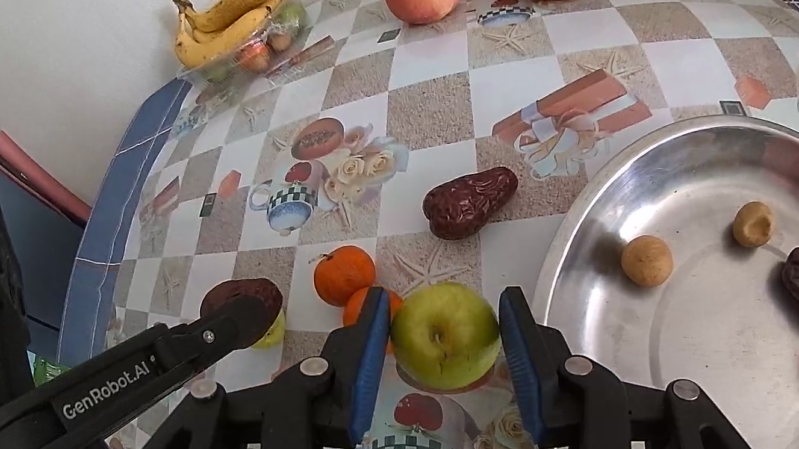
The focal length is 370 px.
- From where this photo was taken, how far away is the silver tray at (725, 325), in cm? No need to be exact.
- 14 cm
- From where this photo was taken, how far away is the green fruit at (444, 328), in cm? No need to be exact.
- 11 cm
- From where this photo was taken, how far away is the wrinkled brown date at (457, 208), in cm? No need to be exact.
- 19 cm
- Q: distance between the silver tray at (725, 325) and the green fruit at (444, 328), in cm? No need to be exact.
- 15 cm
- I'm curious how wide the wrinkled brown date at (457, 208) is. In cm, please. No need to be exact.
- 3 cm
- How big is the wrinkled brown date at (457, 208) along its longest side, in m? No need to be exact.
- 0.05 m
